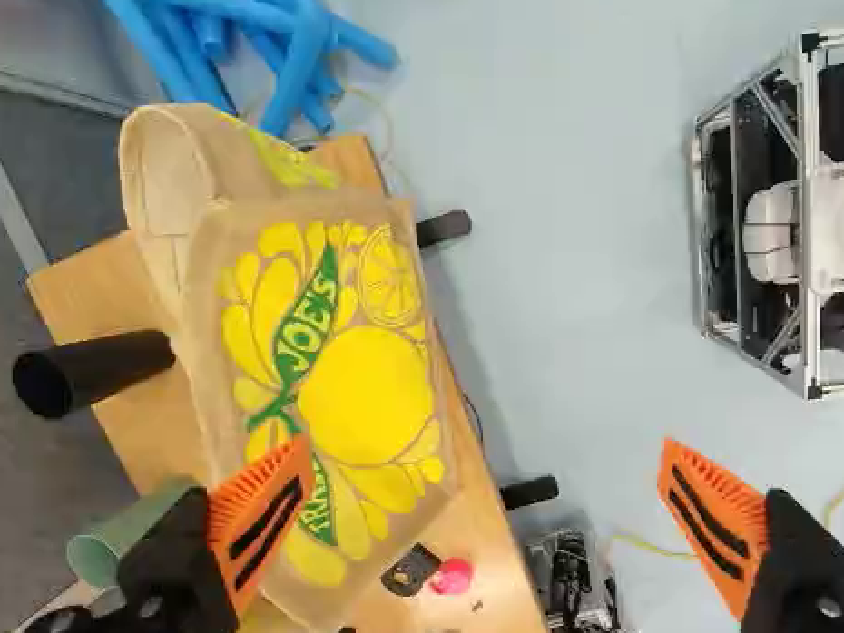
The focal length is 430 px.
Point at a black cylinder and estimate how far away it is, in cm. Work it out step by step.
Position in the image: (71, 374)
Edges: (88, 341), (99, 400)
Size in the image = sqrt((99 - 88)^2 + (400 - 341)^2) = 60 px
True size ≈ 7.7 cm
Depth = focal length * true size / size in the image = 430 * 7.7 / 60 = 55.2 cm
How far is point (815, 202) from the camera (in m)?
0.638
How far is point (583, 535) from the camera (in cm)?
138.9
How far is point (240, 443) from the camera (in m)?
0.378
